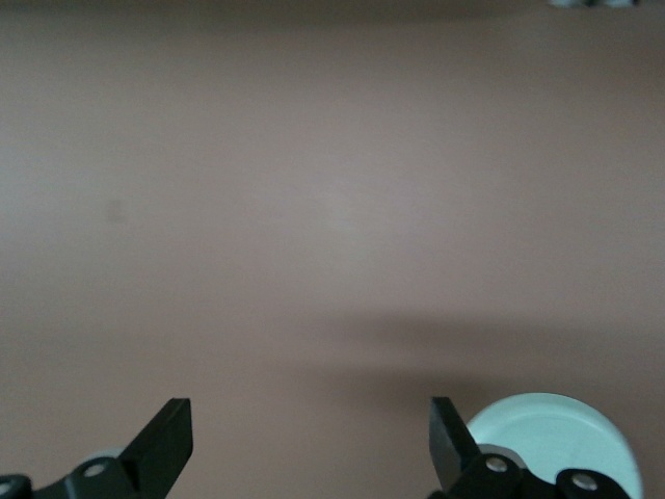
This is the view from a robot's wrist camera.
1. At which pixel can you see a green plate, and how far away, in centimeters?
[550, 437], 39 centimeters
